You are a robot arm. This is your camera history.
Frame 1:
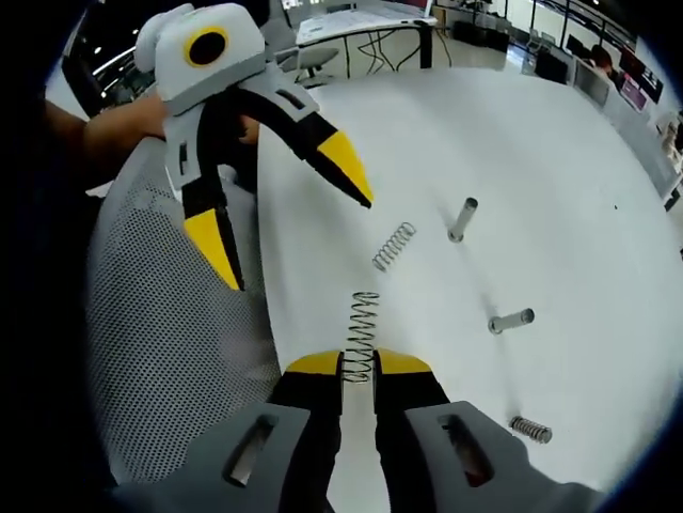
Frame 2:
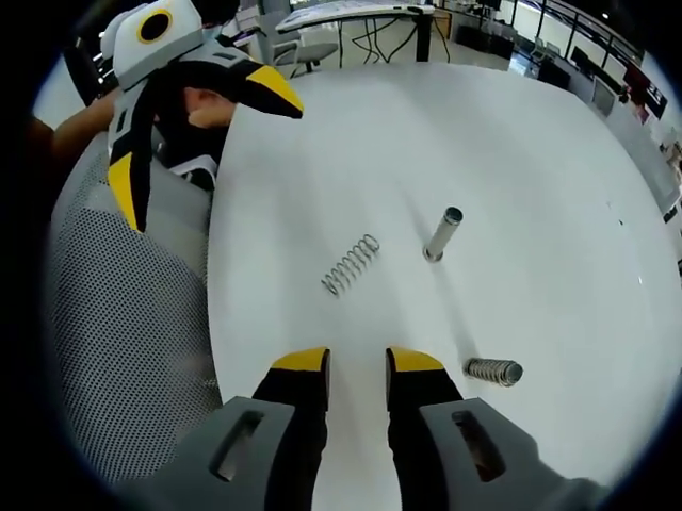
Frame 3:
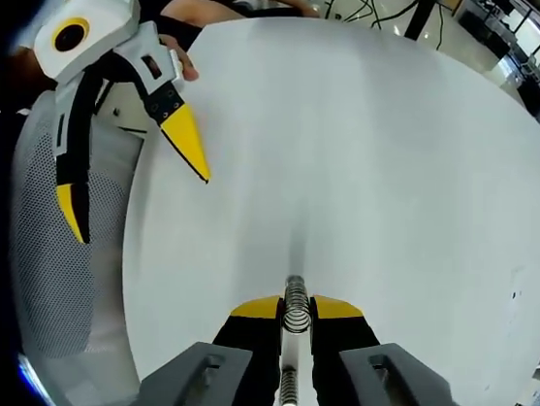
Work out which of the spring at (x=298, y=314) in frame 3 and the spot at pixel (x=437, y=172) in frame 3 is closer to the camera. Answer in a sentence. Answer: Between the spring at (x=298, y=314) in frame 3 and the spot at pixel (x=437, y=172) in frame 3, the lens is nearest to the spring at (x=298, y=314) in frame 3.
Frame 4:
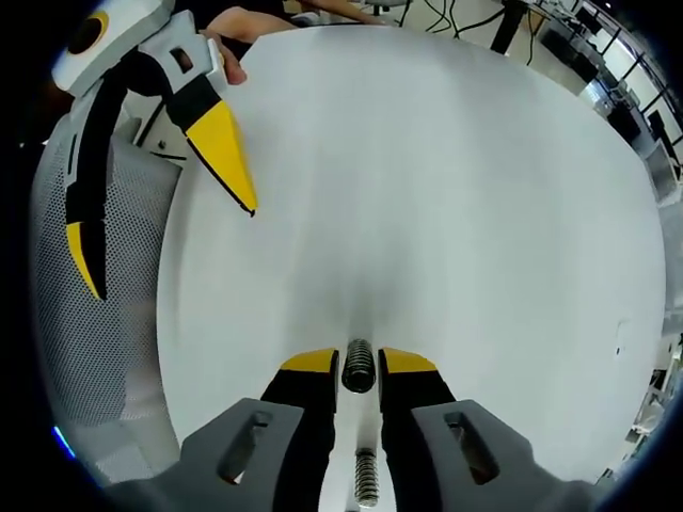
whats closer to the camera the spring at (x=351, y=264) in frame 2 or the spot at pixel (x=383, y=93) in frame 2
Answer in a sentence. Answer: Of the spring at (x=351, y=264) in frame 2 and the spot at pixel (x=383, y=93) in frame 2, nearest the camera position is the spring at (x=351, y=264) in frame 2.
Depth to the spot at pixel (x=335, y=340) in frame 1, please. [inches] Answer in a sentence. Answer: The spot at pixel (x=335, y=340) in frame 1 has a depth from the camera of 7.6 inches.
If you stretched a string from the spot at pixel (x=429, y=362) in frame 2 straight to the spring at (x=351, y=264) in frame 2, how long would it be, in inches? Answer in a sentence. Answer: The spot at pixel (x=429, y=362) in frame 2 and the spring at (x=351, y=264) in frame 2 sit about 4.2 inches from each other.
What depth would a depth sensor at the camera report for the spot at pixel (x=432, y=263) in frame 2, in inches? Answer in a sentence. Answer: Relative to the camera, the spot at pixel (x=432, y=263) in frame 2 sits at a depth of 6.8 inches.
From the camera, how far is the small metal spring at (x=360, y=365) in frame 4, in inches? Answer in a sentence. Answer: Looking through the camera, the small metal spring at (x=360, y=365) in frame 4 is about 3.9 inches away.
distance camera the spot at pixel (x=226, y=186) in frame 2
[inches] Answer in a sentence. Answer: The camera sees the spot at pixel (x=226, y=186) in frame 2 at a depth of 9.3 inches.
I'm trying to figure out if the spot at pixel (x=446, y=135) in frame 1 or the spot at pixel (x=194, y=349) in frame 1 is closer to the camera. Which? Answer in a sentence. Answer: Between the spot at pixel (x=446, y=135) in frame 1 and the spot at pixel (x=194, y=349) in frame 1, the one that comes first in depth is the spot at pixel (x=194, y=349) in frame 1.
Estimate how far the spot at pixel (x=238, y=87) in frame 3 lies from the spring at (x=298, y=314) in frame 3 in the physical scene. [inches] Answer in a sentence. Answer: The distance from the spring at (x=298, y=314) in frame 3 to the spot at pixel (x=238, y=87) in frame 3 is 9.7 inches.
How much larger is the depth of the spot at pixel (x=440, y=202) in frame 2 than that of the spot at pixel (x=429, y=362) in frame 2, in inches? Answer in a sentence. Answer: The front-to-back separation from the spot at pixel (x=429, y=362) in frame 2 back to the spot at pixel (x=440, y=202) in frame 2 is 4.4 inches.
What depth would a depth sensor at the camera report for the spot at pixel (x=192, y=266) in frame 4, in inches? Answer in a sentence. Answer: Seen from the camera, the spot at pixel (x=192, y=266) in frame 4 lies at a depth of 6.2 inches.
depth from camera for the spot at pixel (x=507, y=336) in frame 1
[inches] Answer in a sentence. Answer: The camera is separated from the spot at pixel (x=507, y=336) in frame 1 by 6.5 inches.
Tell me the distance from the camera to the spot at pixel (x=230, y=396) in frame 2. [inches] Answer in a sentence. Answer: Relative to the camera, the spot at pixel (x=230, y=396) in frame 2 sits at a depth of 5.4 inches.
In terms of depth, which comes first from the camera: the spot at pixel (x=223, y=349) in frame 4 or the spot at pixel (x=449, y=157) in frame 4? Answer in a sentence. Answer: From the camera's viewpoint, the closer of the spot at pixel (x=223, y=349) in frame 4 and the spot at pixel (x=449, y=157) in frame 4 is the spot at pixel (x=223, y=349) in frame 4.
